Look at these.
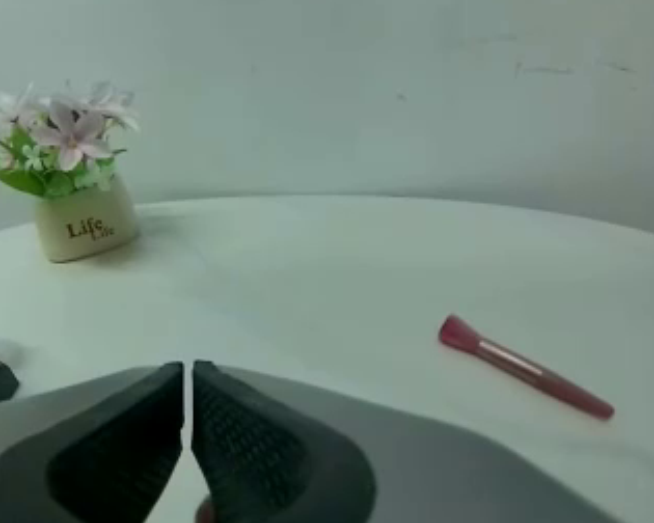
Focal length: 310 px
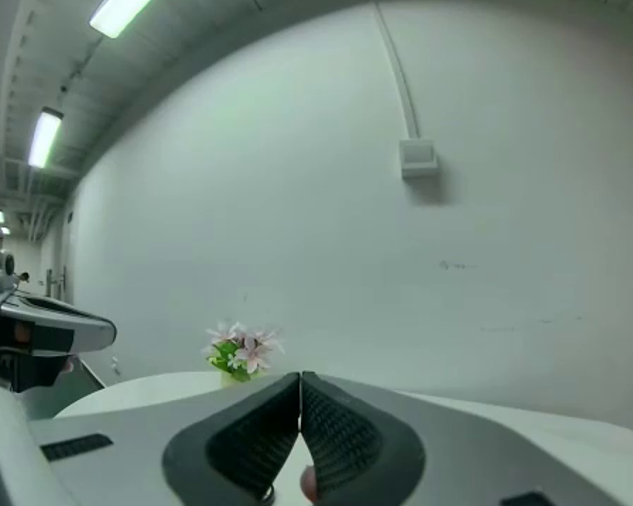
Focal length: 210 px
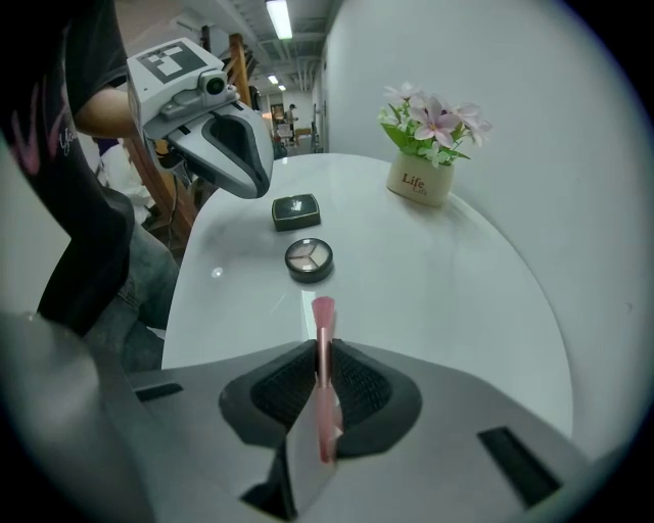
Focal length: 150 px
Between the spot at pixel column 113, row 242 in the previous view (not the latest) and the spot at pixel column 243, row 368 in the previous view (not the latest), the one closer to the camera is the spot at pixel column 243, row 368 in the previous view (not the latest).
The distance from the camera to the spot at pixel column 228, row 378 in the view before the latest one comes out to 389 mm.
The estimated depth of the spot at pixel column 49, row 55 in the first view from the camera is 301 mm.
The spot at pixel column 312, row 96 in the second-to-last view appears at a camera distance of 638 mm.
